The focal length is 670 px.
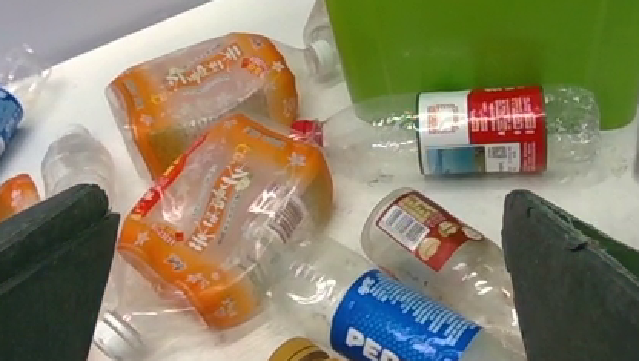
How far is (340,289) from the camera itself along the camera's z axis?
40.8cm

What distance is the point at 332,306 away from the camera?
15.94 inches

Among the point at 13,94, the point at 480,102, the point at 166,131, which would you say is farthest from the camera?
the point at 13,94

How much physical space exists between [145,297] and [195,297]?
40 mm

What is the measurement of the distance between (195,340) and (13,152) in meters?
0.303

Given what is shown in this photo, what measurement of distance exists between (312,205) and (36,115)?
0.351 metres

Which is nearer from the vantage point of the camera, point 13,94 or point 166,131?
point 166,131

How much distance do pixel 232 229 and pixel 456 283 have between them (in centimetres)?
15.5

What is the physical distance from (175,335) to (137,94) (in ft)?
0.659

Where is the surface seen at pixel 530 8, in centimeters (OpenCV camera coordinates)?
(14.4, -11.7, 44.2)

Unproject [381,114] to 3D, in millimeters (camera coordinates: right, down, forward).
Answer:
(47, -51, 504)

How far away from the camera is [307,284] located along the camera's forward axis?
0.420 metres

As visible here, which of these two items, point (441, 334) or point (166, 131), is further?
point (166, 131)

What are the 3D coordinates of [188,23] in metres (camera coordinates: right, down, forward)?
(-0.147, -0.175, 0.733)

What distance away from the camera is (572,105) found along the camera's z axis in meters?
0.467

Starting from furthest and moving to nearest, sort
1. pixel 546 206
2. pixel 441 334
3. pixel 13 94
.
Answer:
pixel 13 94 → pixel 441 334 → pixel 546 206

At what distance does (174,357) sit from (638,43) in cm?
38.8

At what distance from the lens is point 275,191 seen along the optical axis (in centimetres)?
46.4

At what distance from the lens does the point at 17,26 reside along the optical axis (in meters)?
0.691

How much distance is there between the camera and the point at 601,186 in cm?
48.7

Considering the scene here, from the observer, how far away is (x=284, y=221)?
0.457 metres

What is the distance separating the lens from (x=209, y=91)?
21.62 inches

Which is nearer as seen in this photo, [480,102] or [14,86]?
[480,102]
